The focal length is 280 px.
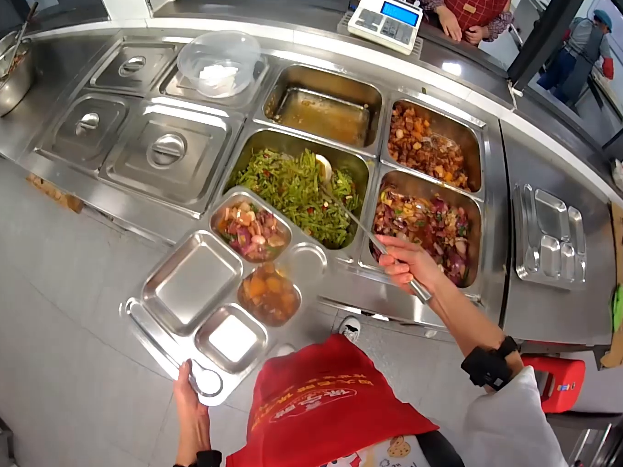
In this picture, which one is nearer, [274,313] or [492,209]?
[274,313]

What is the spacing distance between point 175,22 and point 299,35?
498 mm

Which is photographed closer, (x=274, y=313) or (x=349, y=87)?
(x=274, y=313)

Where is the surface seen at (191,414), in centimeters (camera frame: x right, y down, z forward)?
(-19.9, 33.5, 39.8)

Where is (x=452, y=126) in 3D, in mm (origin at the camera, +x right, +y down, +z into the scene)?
(474, -331, 795)

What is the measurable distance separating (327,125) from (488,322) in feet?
2.166

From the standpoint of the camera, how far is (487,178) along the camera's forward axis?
2.308ft

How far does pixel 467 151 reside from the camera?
807 mm

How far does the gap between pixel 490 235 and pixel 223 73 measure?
2.862 ft

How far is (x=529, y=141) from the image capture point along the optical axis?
0.752 metres

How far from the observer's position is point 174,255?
1.696 ft

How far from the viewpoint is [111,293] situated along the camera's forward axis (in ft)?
4.301

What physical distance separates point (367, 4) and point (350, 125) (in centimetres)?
41.1

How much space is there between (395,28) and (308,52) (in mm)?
289

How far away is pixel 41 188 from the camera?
44.43 inches

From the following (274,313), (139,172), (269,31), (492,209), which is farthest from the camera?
(269,31)

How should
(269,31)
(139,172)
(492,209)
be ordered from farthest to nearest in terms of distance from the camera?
(269,31)
(492,209)
(139,172)

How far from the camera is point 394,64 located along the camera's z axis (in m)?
0.774

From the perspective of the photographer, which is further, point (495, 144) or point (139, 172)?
point (495, 144)

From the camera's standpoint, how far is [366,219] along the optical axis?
604 millimetres

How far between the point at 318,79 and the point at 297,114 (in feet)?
0.420

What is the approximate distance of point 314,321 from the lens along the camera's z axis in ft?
4.141

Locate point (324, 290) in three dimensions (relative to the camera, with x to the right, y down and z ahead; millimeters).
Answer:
(27, 115, 556)
